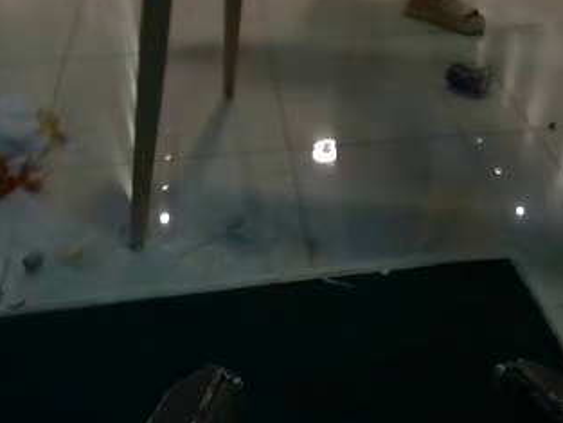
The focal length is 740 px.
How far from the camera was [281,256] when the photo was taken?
1.34 m

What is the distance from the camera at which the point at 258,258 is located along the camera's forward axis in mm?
1337

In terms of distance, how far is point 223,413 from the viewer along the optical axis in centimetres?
9.6

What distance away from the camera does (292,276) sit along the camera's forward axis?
1.29 metres

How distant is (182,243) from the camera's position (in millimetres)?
1379

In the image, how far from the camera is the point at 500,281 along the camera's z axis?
1.25 m

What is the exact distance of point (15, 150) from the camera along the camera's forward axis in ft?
5.17
